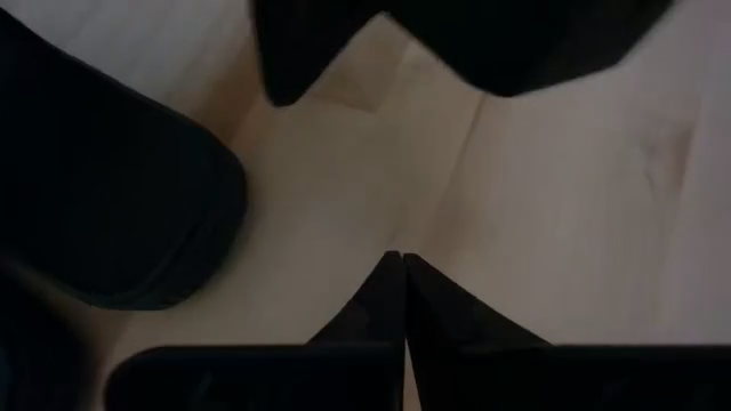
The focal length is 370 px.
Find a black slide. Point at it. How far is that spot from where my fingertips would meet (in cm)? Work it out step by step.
Where the fingertips would meet: at (402, 273), depth ≈ 11.0 cm
Black slide: at (122, 183), depth ≈ 15.6 cm
Ahead = object depth - fingertip depth = 15.6 - 11.0 = 4.6 cm
Right of the fingertips ≈ -11.5 cm
Down from the fingertips ≈ -3.0 cm
Straight-line distance = √(ahead² + right² + down²) = √(4.6² + (-11.5)² + (-3.0)²) = 12.7 cm
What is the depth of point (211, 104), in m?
0.204
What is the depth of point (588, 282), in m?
0.148
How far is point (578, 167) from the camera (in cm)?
16.4
